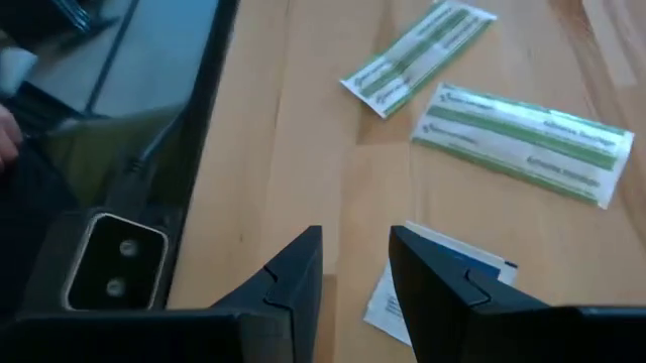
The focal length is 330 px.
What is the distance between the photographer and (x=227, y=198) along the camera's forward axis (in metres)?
0.19

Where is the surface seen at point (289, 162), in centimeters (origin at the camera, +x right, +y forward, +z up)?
(-2.3, 18.7, 1.1)

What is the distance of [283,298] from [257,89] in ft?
0.60

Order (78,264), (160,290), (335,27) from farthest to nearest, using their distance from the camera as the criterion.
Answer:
(335,27) → (160,290) → (78,264)

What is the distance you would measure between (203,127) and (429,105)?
5.65 inches

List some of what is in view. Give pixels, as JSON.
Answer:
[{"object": "square packet", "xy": [483, 264]}]

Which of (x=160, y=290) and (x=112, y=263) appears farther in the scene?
(x=160, y=290)

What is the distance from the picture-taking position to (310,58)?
216 mm

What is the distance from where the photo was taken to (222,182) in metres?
0.20

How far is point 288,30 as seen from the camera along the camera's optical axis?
23.3 centimetres

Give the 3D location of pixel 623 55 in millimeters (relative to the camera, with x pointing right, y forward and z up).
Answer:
(142, 157, 61)

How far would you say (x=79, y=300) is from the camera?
5.16 inches

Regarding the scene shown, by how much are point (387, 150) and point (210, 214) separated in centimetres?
10.6

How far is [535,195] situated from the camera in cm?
14.2

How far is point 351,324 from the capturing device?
0.14m

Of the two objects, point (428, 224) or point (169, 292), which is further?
point (169, 292)

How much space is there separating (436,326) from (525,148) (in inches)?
4.57

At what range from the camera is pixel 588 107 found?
0.15 meters
